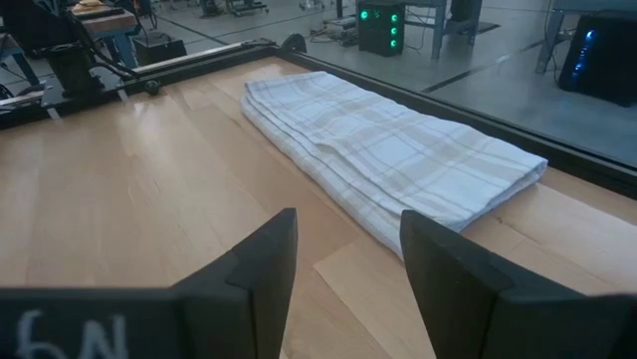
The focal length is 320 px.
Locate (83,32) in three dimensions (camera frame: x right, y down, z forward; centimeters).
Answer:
(-37.4, -23.4, 51.2)

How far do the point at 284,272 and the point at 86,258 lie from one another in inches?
10.34

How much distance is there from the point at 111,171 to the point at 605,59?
10.098ft

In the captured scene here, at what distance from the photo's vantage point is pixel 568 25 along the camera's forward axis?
9.477ft

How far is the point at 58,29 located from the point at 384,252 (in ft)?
1.871

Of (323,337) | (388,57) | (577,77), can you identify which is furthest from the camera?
(388,57)

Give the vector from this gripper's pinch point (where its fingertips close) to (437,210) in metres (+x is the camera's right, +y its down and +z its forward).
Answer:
(0.081, 0.006, 0.132)

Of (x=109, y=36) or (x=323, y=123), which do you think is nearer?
(x=323, y=123)

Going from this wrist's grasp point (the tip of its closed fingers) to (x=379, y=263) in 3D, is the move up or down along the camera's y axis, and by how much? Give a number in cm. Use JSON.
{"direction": "down", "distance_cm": 4.4}

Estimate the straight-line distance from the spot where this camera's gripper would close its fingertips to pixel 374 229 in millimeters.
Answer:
147

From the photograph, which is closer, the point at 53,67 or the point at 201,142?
the point at 201,142

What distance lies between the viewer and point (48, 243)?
289 millimetres

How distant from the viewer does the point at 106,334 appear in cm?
3.5

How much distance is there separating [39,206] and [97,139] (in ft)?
0.497

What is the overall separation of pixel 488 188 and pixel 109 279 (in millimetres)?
305

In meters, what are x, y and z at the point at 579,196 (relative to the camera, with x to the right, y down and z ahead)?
(0.221, 0.015, 0.268)

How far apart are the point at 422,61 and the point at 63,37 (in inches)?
133.51

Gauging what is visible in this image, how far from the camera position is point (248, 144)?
0.402 meters

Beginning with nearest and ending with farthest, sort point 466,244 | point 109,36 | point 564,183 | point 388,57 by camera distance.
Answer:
point 466,244 < point 564,183 < point 109,36 < point 388,57

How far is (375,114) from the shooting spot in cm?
38.3

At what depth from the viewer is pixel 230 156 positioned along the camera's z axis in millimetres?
383

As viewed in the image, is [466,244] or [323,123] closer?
[466,244]

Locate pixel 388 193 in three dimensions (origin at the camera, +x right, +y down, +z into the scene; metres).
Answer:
(0.060, 0.013, 0.267)

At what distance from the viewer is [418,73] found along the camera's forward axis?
3.087 m

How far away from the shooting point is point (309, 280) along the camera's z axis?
0.230 m

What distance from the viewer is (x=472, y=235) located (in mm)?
247

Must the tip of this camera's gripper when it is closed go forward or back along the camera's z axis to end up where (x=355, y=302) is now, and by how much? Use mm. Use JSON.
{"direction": "forward", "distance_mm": 103}
